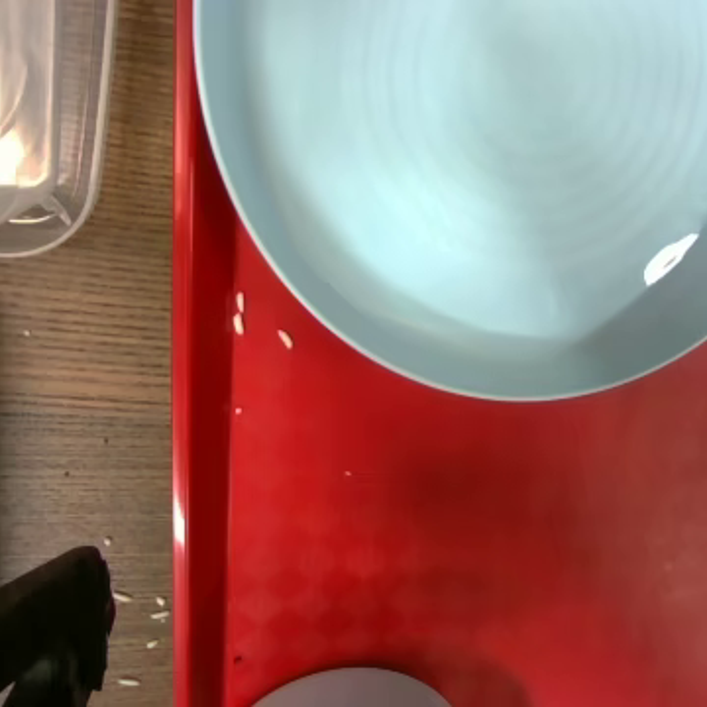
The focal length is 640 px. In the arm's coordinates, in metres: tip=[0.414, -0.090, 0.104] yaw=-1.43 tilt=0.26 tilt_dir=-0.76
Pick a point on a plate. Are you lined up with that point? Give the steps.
Plate: pixel (533, 177)
Where the gripper would land: (348, 360)
Error right in the picture ~ 0.056 m
Error up in the picture ~ 0.056 m
Picture right, in the arm's axes = (cos(yaw), sin(yaw)) = (cos(-1.43), sin(-1.43)) = (0.140, -0.990)
Picture up, in the arm's axes = (-sin(yaw), cos(yaw)) = (0.990, 0.140)
Move = error right * picture right + error up * picture up = 0.056 * (0.140, -0.990) + 0.056 * (0.990, 0.140) = (0.063, -0.048) m
New position = tip + move = (0.414, -0.090) + (0.063, -0.048) = (0.477, -0.138) m
Distance to move = sqrt(0.063**2 + (-0.048)**2) = 0.079 m
Lined up (within 0.02 m)? 0.079 >= 0.02, so no
